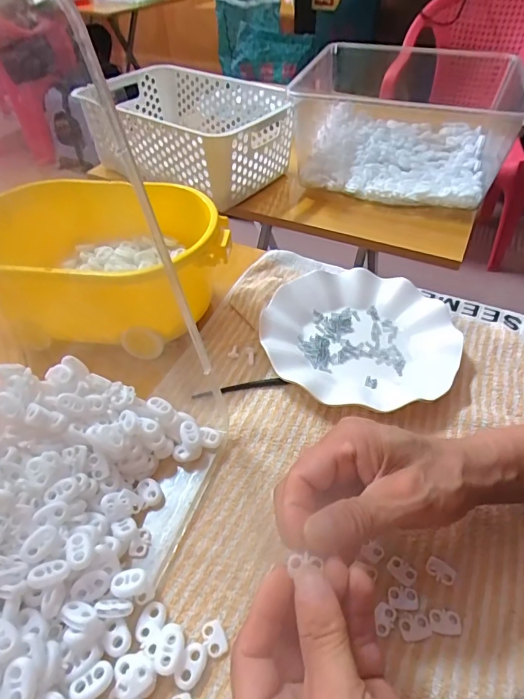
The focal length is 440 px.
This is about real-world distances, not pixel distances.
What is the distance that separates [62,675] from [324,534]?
6.29 inches

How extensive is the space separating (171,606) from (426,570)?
166 mm

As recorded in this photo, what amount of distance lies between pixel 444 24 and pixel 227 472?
59.76 inches

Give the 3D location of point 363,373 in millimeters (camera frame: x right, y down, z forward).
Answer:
(94, 22, 410)

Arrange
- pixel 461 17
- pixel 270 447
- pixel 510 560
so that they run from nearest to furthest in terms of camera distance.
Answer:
pixel 510 560 → pixel 270 447 → pixel 461 17

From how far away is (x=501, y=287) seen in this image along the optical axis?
136.5cm

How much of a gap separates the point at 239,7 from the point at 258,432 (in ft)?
4.840

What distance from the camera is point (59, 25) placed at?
5.696 ft

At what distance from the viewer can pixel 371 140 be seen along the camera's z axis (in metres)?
0.741

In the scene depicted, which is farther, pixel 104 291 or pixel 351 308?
pixel 351 308

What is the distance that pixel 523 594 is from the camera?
280 millimetres

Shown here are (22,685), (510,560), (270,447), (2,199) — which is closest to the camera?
(22,685)

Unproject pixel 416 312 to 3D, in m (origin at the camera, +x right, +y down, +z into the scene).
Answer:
(0.157, -0.038, 0.451)

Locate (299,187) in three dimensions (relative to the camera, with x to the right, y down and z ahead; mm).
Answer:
(56, -242, 662)

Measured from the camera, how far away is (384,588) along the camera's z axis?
283 millimetres

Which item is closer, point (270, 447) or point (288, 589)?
point (288, 589)

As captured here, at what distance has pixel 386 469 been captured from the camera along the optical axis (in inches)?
9.73

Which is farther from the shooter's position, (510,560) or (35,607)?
(510,560)

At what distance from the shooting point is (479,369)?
0.417m

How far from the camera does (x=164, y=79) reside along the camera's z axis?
29.87 inches

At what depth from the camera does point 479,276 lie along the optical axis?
1364 millimetres

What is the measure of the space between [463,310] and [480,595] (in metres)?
0.289

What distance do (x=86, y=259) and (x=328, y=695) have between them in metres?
0.443
